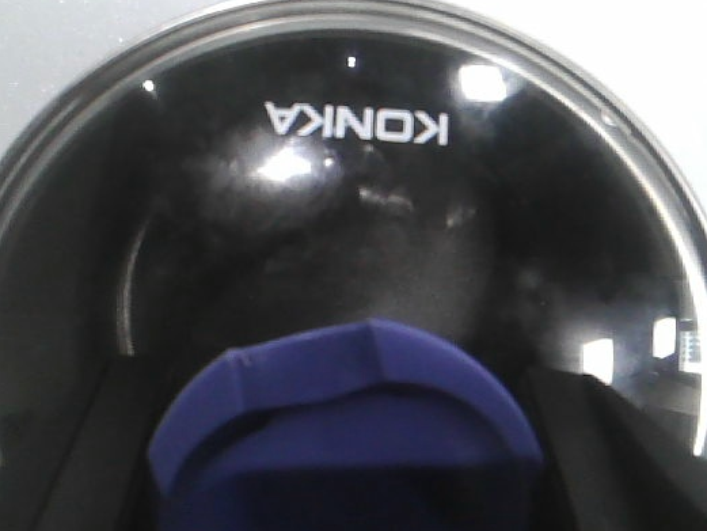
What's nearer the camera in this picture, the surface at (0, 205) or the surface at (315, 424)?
the surface at (315, 424)
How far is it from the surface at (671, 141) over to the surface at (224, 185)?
0.161 m
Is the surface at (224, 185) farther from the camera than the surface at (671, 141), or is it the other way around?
the surface at (671, 141)
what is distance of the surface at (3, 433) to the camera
0.150 m
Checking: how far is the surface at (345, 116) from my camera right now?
0.137 m
